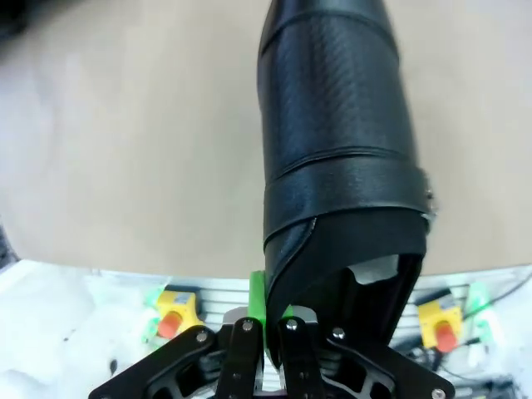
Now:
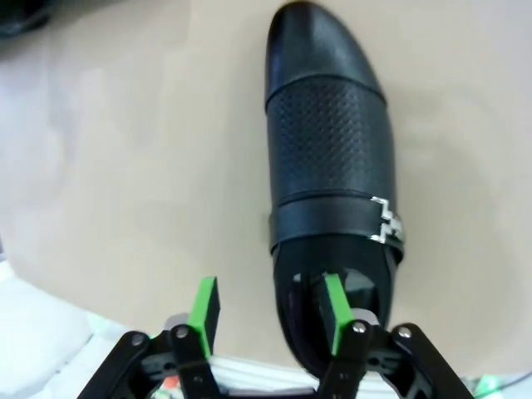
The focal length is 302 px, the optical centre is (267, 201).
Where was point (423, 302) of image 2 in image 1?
hidden
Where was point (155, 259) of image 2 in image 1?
[137, 198]
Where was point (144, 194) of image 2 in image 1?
[122, 142]
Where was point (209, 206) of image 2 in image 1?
[173, 139]
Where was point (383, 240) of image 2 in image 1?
moved
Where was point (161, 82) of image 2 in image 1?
[126, 52]
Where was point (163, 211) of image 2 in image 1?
[138, 153]
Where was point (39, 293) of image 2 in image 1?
[43, 270]
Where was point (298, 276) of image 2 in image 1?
moved
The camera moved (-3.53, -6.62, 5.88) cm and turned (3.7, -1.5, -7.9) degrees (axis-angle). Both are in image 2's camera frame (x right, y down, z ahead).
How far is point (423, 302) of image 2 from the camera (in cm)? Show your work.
Same point in image 1: hidden, so can't triangulate
Depth by eye: about 24.1 cm
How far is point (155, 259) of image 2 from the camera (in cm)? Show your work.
Same point in image 1: (137, 198)
Lens distortion: too large to triangulate
Depth by eye: about 30.8 cm
